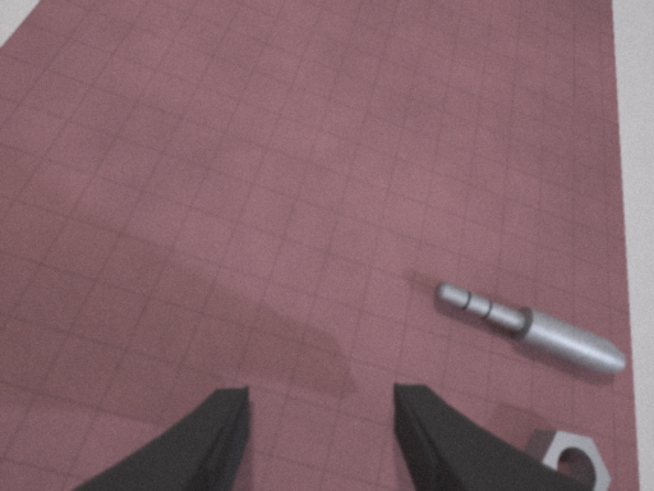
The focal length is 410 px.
(1) Could you check which is nearer to the camera, the surface at (401, 85) or the plug located at (539, 331)?
Solution: Should be the plug located at (539, 331).
(2) Could you check which is nearer to the camera, the surface at (381, 101) or the surface at (270, 347)?
Solution: Should be the surface at (270, 347).
(3) quick q: the surface at (330, 370) under 200 millimetres from the cam? Write 1 for yes and 0 for no.
Solution: 1
(4) Tell me the distance between the camera and the surface at (194, 371). Measure in mm.
Solution: The camera is 111 millimetres from the surface at (194, 371).
